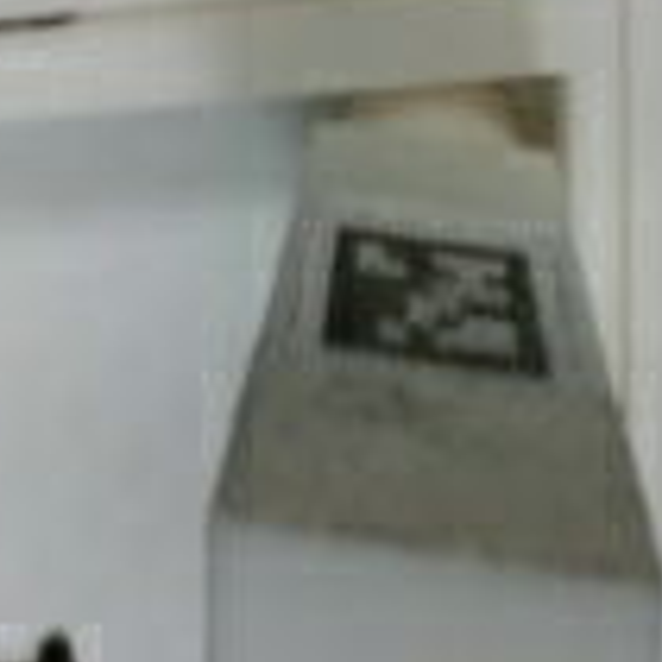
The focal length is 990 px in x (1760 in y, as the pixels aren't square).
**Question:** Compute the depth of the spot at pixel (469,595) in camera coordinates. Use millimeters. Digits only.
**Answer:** 65

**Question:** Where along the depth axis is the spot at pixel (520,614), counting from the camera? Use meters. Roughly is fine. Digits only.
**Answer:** 0.06

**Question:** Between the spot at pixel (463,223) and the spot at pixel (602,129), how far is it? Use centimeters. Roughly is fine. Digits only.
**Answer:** 3

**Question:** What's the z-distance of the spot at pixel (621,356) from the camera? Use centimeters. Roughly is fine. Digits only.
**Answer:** 13

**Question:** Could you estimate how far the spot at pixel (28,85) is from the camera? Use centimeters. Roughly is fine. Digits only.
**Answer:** 13

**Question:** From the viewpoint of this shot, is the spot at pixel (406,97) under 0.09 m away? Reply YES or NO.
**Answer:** NO

